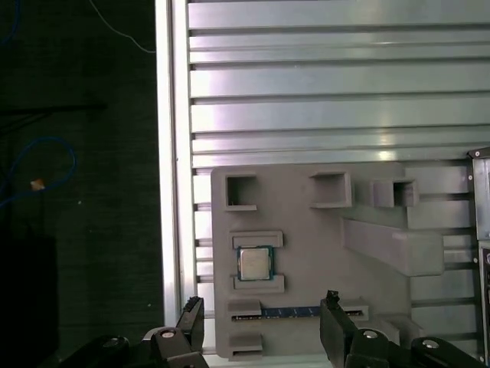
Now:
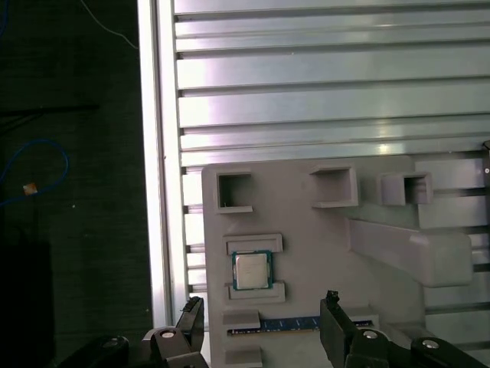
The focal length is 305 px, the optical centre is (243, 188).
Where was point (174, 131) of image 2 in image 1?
[187, 136]
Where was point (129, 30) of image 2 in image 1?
[136, 31]
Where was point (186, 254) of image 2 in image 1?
[195, 248]
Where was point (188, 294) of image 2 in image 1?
[196, 284]
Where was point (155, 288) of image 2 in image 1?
[166, 278]
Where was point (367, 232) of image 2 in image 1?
[359, 231]
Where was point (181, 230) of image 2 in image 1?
[191, 226]
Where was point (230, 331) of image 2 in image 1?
[234, 317]
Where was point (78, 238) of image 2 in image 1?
[83, 234]
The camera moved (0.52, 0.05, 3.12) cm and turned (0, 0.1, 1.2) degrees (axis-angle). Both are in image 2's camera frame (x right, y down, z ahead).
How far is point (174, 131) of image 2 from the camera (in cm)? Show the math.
In image 1: (187, 136)
Lens distortion: small
Corrected for the turn = (187, 136) rotated by (0, -0.1, -1.2) degrees = (185, 137)
Shift in x = 185 - 174 = 11 px
Pixels from centre = 185 - 243 = -58 px
Depth = (focal length * move right - pixels from centre * move ahead) / shift = (305 * 0.52 - (-58) * 3.12) / 11 = (158.6 - (-180.96)) / 11 = 339.56 / 11 = 30.9 cm
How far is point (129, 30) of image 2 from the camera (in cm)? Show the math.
In image 1: (136, 31)
Lens distortion: small
Corrected for the turn = (136, 31) rotated by (0, -0.1, -1.2) degrees = (132, 33)
Shift in x = 132 - 129 = 3 px, too small to triangulate
Depth by eye ≈ 118.6 cm
